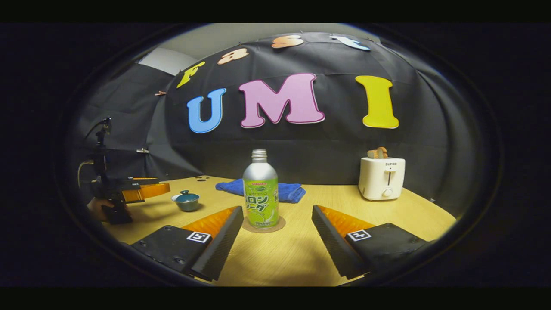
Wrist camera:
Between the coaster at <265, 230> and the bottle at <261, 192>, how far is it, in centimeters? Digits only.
10.6
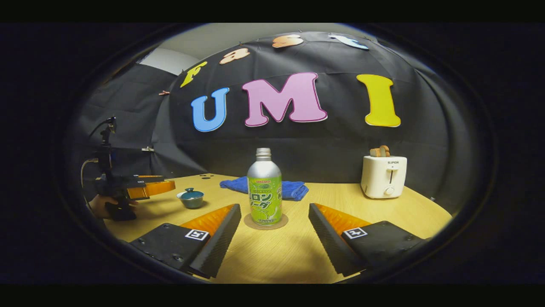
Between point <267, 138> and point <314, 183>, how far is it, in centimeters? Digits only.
32.5
